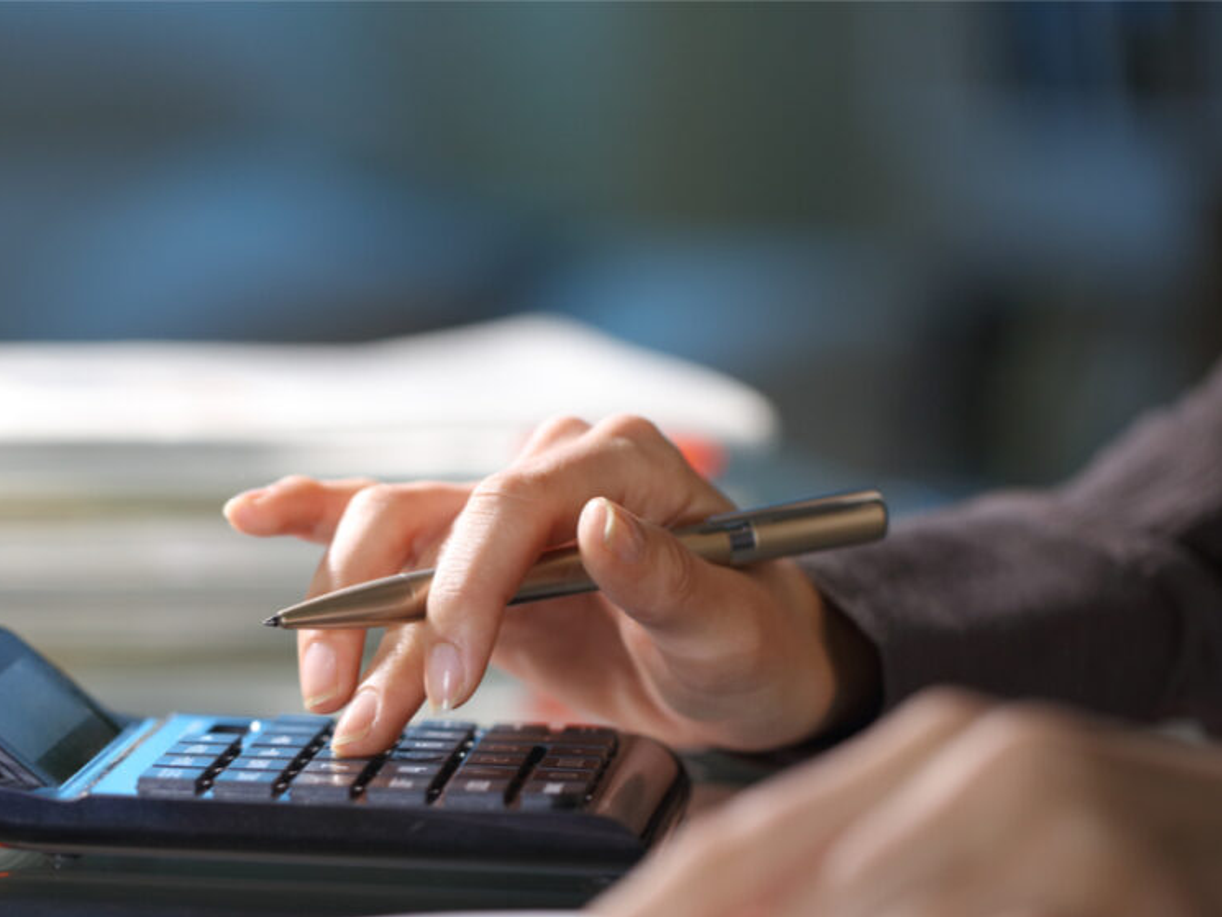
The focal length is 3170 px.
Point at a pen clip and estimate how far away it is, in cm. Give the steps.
Position in the image: (793, 510)
Opposite edges: (696, 525), (881, 494)
Apparent size = √((881 − 696)² + (525 − 494)²) = 188 px
Real size ≈ 4.0 cm
Distance = focal length × real size ÷ apparent size = 3170 × 4.0 ÷ 188 = 67.4 cm
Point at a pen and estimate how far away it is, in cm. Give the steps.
Position in the image: (568, 560)
Opposite edges: (273, 624), (886, 512)
Apparent size = √((886 − 273)² + (624 − 512)²) = 623 px
Real size ≈ 13.4 cm
Distance = focal length × real size ÷ apparent size = 3170 × 13.4 ÷ 623 = 68.2 cm
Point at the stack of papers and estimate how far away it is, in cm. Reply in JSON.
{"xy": [38, 484], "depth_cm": 88.7}
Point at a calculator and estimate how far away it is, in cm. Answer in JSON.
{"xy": [237, 776], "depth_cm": 60.1}
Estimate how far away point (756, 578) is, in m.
0.698
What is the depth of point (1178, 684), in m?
0.742
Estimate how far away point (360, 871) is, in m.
0.580
